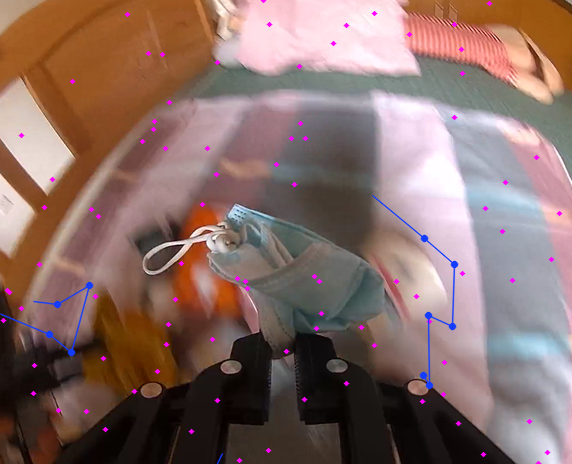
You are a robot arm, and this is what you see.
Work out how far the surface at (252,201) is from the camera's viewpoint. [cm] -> 34.8
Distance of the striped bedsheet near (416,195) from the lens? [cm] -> 31.0
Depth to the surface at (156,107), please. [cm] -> 57.9
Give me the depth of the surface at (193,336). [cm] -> 25.4
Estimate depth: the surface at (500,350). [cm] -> 18.3
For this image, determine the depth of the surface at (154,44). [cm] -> 49.9
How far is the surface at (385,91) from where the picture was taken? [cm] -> 47.9
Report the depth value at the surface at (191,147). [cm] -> 46.0
